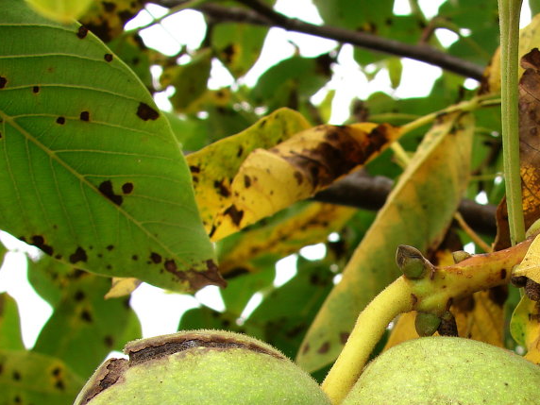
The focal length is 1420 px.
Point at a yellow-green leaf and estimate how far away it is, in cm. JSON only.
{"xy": [396, 227], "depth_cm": 32.6}
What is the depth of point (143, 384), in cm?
23.8
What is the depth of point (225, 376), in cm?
23.9
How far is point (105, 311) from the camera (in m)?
0.44
